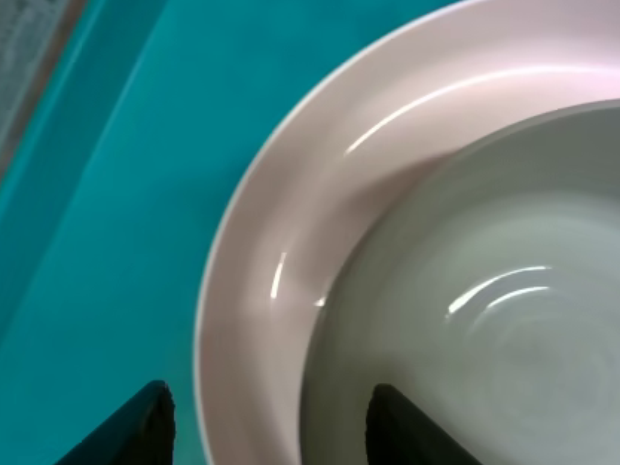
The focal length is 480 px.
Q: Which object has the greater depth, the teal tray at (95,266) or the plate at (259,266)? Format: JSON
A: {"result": "teal tray"}
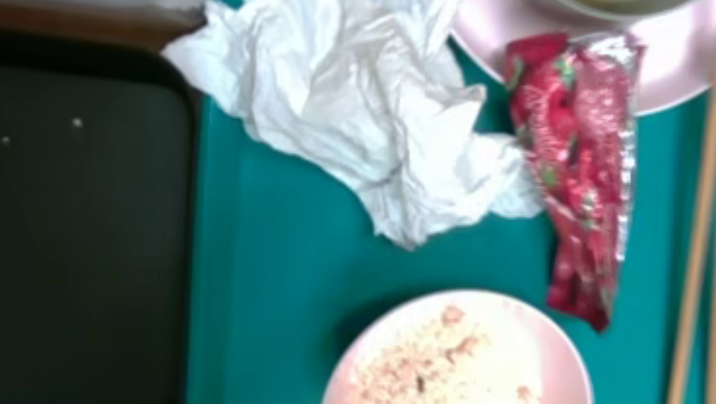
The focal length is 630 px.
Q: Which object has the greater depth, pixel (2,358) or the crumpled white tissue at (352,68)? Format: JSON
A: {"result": "pixel (2,358)"}
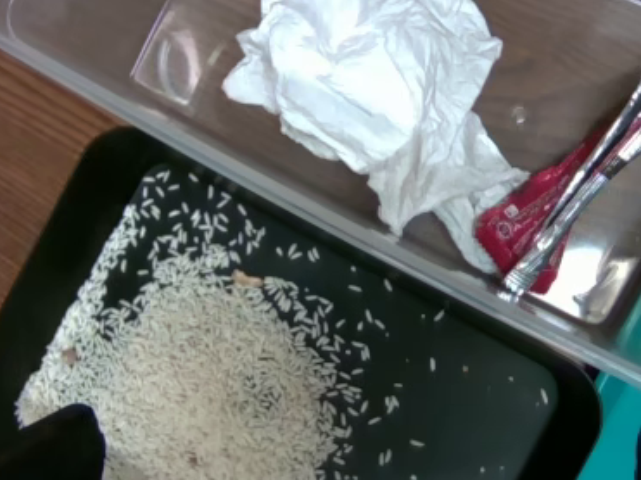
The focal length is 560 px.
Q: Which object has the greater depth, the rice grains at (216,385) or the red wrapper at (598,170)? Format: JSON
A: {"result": "rice grains"}
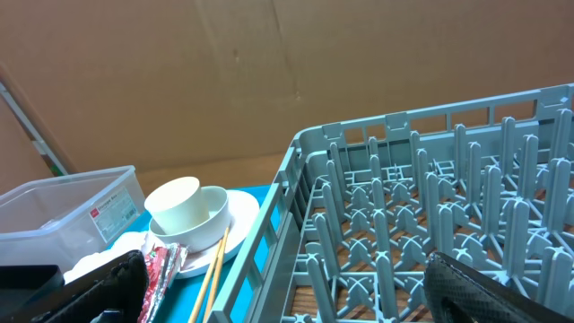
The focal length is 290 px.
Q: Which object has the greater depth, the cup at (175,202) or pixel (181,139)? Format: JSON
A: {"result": "pixel (181,139)"}
